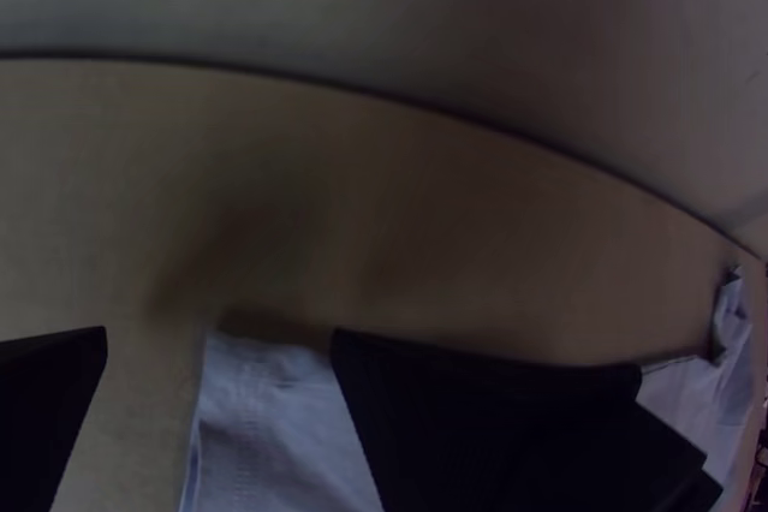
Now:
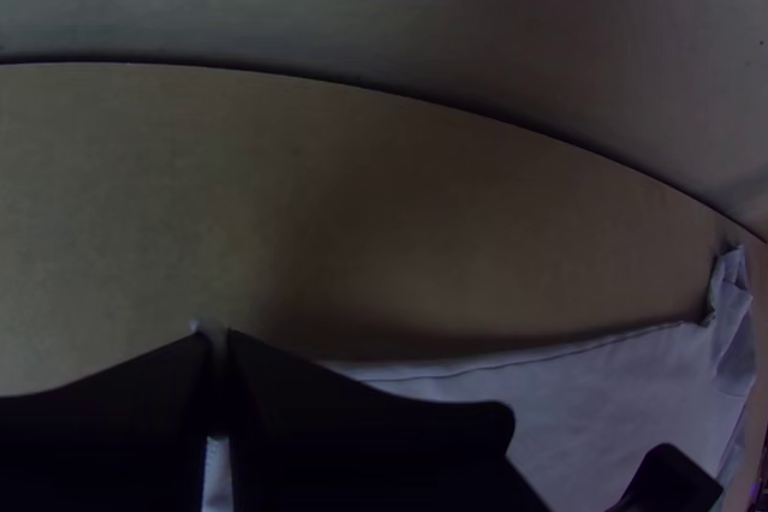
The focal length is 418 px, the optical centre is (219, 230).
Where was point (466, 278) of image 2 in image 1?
[454, 296]
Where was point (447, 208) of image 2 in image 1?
[434, 220]
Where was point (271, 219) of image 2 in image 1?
[239, 230]
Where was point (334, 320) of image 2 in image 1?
[307, 341]
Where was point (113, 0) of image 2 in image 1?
out of view
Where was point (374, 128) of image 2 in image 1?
[356, 132]
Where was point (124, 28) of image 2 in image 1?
[92, 23]
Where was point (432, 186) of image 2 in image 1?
[417, 197]
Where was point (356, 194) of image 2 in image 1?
[334, 203]
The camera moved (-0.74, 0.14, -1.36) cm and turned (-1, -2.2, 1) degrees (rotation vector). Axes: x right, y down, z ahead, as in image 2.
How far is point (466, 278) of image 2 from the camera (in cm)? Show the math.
In image 1: (454, 296)
Lens distortion: too large to triangulate
Depth by eye ≈ 15.8 cm
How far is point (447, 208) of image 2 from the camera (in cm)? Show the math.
In image 1: (434, 220)
Lens distortion: too large to triangulate
Depth by eye ≈ 16.6 cm
